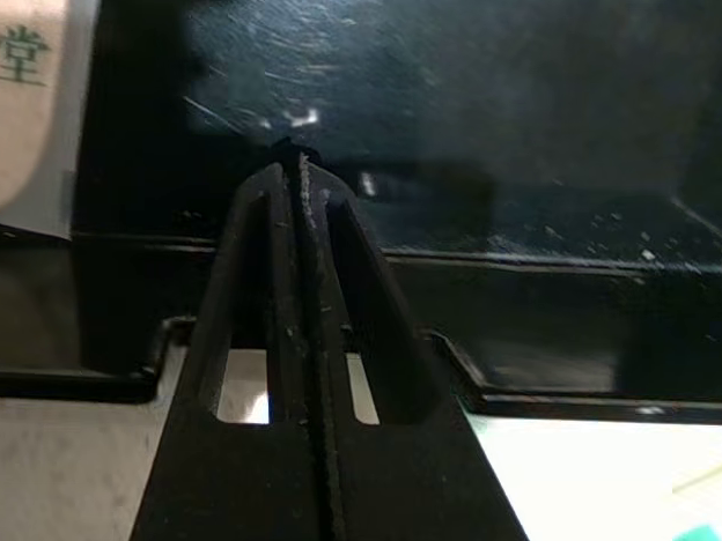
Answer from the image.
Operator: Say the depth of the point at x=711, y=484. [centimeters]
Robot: 19.6 centimeters
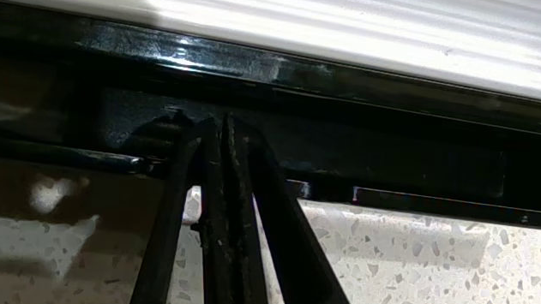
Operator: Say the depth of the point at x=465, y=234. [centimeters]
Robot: 19.9 centimeters
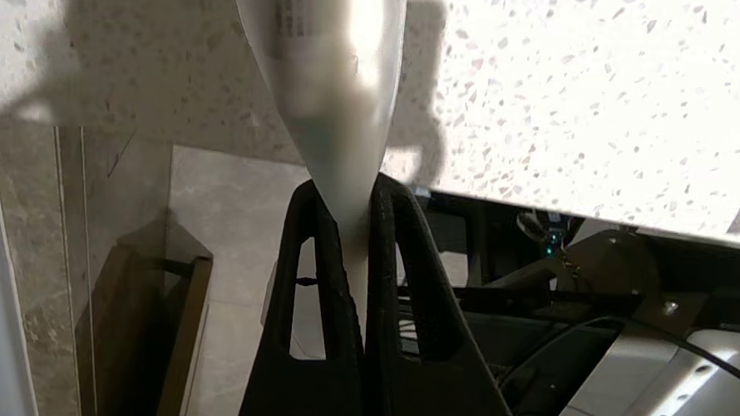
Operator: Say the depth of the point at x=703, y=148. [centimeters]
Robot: 22.2 centimeters
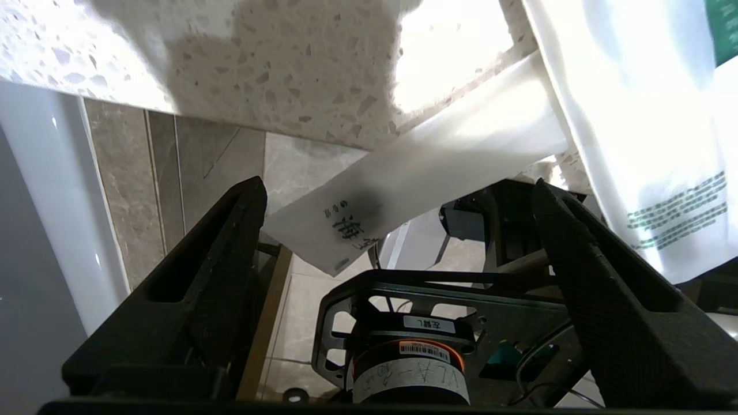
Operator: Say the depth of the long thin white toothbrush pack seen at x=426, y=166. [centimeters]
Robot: 12.8 centimeters
